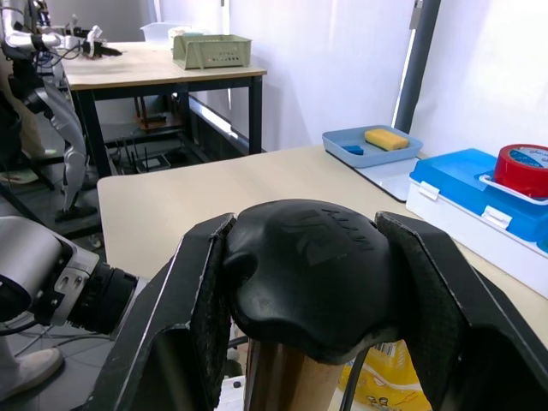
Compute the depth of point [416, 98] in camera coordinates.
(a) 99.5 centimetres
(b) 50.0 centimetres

(a) 99.5 centimetres

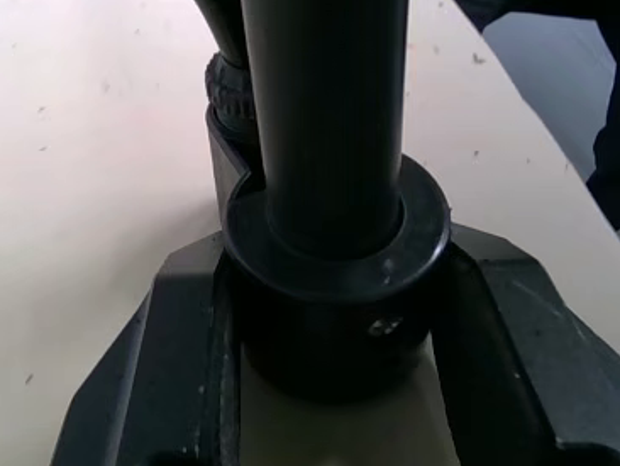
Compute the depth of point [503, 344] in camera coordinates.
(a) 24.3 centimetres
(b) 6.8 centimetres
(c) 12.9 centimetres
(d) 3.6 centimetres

(b) 6.8 centimetres

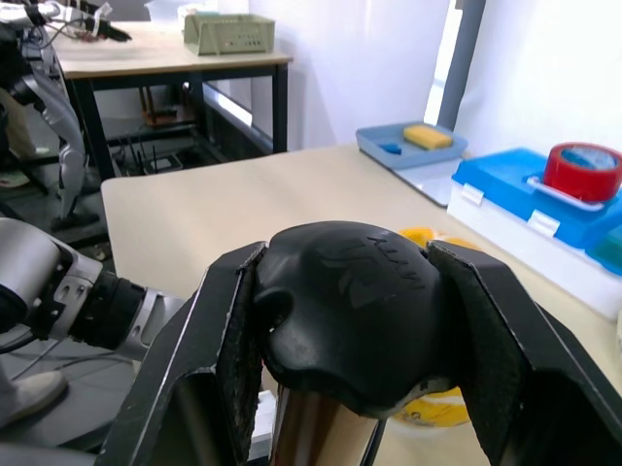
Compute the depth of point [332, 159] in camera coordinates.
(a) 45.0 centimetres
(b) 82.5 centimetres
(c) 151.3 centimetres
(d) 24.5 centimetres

(b) 82.5 centimetres

